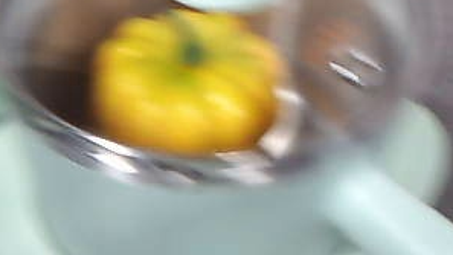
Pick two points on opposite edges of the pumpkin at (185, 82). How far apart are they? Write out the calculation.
Physical size ~ 7.7 cm
Endpoints: (93, 78), (275, 86)
Size in the image = sqrt((275 - 93)**2 + (86 - 78)**2) = 182 px
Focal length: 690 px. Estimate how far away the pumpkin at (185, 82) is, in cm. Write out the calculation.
Distance from the camera = focal length * physical size / size in the image = 690 * 7.7 / 182 = 29.2 cm
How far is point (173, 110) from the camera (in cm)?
27.3
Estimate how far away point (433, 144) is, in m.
0.339
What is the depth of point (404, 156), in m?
0.331
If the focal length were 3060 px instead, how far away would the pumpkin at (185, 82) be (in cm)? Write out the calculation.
Distance from the camera = focal length * physical size / size in the image = 3060 * 7.7 / 182 = 129.5 cm
